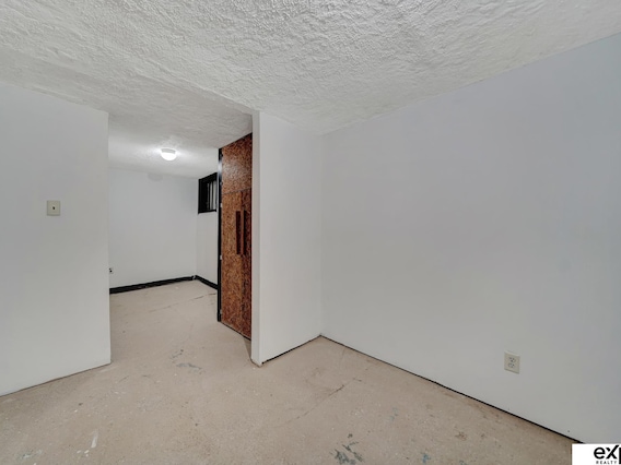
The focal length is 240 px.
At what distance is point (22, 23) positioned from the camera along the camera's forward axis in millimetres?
1173

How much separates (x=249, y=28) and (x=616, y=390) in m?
2.80

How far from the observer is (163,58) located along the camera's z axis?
1442mm

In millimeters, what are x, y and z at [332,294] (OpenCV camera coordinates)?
(243, 694, 2698)

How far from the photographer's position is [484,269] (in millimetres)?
1770

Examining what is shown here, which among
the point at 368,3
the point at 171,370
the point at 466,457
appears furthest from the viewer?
the point at 171,370

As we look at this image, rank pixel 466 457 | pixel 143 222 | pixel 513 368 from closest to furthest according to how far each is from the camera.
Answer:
1. pixel 466 457
2. pixel 513 368
3. pixel 143 222

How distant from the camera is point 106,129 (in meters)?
2.10

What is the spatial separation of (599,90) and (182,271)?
6048 millimetres

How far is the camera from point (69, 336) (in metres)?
1.94

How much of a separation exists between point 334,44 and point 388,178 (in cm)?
121

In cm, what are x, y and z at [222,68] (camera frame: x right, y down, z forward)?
(-59, -109, 156)

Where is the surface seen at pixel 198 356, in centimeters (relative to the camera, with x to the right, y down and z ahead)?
(-110, 121, 230)

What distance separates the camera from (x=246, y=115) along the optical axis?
2303 mm

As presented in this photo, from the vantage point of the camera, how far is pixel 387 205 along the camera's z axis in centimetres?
226

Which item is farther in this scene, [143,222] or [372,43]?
[143,222]

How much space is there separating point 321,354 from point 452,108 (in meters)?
2.46

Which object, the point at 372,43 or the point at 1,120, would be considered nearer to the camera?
the point at 372,43

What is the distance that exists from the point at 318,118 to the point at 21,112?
93.5 inches

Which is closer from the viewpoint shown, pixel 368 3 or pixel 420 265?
pixel 368 3

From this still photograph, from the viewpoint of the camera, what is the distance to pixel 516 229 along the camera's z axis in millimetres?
1651

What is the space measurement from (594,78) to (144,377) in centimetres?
370

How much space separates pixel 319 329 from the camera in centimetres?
281
